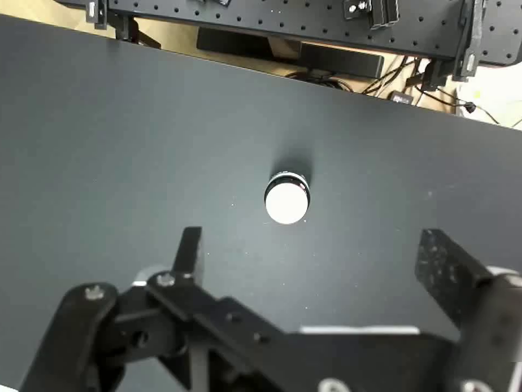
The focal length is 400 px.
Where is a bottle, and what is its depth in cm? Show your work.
Pixel: (287, 203)
Opposite edges: (265, 193), (309, 203)
Size in the image = √((309 − 265)² + (203 − 193)²) = 45 px
Physical size ≈ 6.0 cm
Depth = focal length × physical size / size in the image = 400 × 6.0 / 45 = 53.3 cm
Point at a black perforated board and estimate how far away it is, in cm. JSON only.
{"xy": [302, 17], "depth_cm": 56.4}
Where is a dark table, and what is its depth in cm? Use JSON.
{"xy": [79, 136], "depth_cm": 66.4}
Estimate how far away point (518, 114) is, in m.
1.30
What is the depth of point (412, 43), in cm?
54.9
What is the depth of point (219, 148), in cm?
63.8
